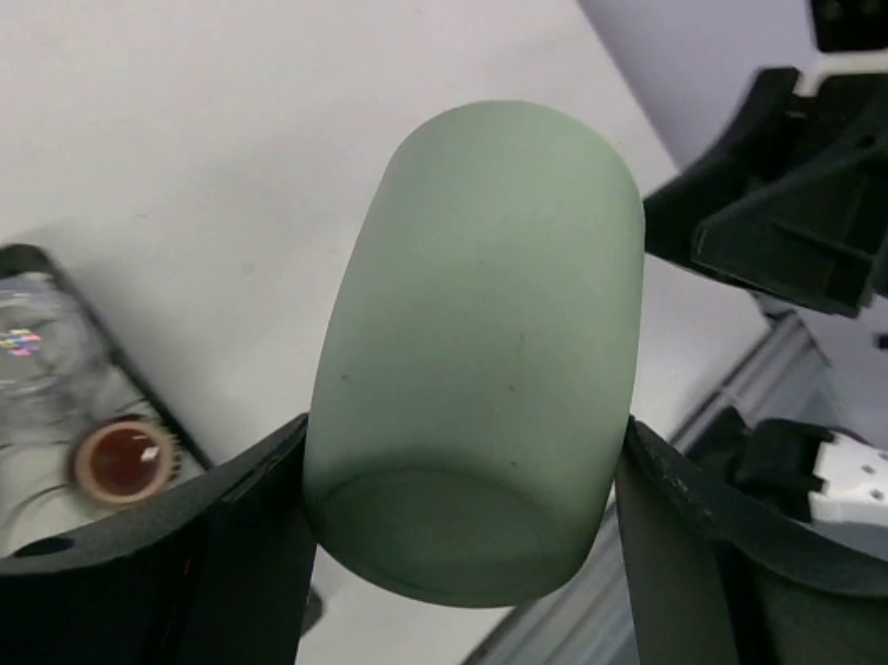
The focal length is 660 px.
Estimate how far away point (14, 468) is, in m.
0.395
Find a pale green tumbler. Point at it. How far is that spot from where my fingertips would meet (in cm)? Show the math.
Where the fingertips would meet: at (474, 430), depth ≈ 14.9 cm
Pale green tumbler: at (471, 411), depth ≈ 10.5 cm
Forward = object depth - fingertip depth = 10.5 - 14.9 = -4.4 cm
Right of the fingertips ≈ 0.1 cm
Down from the fingertips ≈ -0.8 cm
Straight-line distance = sqrt(forward^2 + right^2 + down^2) = sqrt((-4.4)^2 + 0.1^2 + (-0.8)^2) = 4.5 cm
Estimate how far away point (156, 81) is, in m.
0.493
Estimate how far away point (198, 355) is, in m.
0.468
